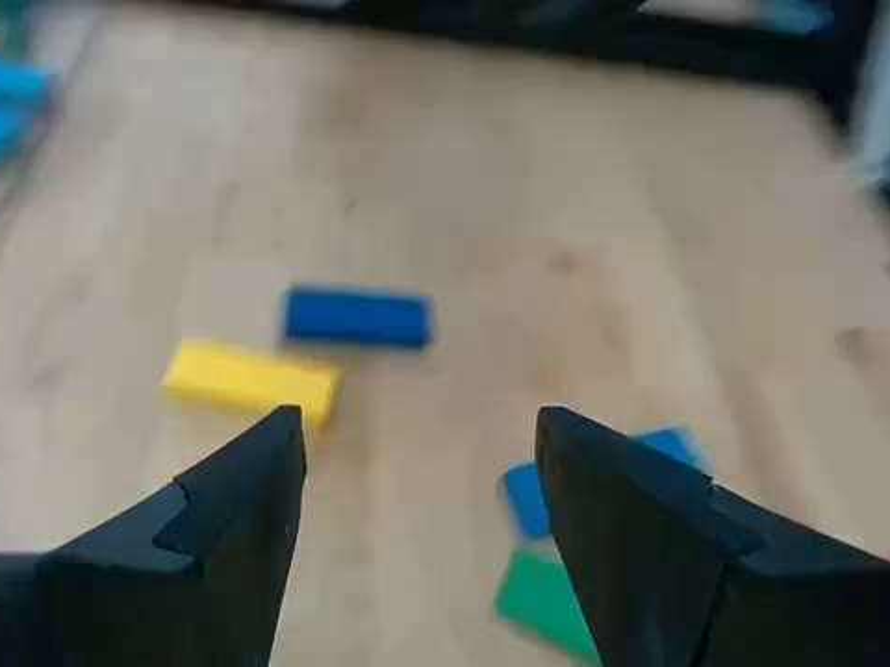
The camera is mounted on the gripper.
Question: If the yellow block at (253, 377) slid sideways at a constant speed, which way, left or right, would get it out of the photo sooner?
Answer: left

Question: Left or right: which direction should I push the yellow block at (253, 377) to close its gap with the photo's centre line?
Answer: right

